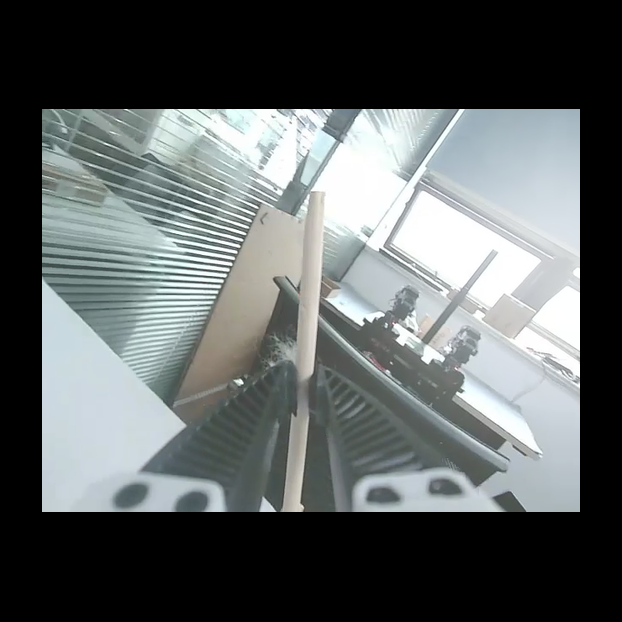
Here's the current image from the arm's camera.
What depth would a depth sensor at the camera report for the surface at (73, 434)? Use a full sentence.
The camera sees the surface at (73, 434) at a depth of 408 mm.
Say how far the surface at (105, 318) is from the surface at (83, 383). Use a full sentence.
distance from the surface at (105, 318) to the surface at (83, 383) is roughly 514 mm
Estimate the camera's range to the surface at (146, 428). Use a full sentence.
The range from the camera to the surface at (146, 428) is 470 mm.
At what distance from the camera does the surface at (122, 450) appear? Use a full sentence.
The camera sees the surface at (122, 450) at a depth of 426 mm.
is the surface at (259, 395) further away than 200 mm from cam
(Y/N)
N
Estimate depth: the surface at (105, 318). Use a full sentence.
The range from the camera to the surface at (105, 318) is 931 mm.
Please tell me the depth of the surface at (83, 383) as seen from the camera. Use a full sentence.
From where the picture was taken, the surface at (83, 383) is about 476 mm away.
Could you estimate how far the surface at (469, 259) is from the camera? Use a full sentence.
From the look of it, the surface at (469, 259) is 1970 mm from the camera.
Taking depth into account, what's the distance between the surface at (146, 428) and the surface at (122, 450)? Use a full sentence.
As the crow flies, the surface at (146, 428) to the surface at (122, 450) is 47 mm.
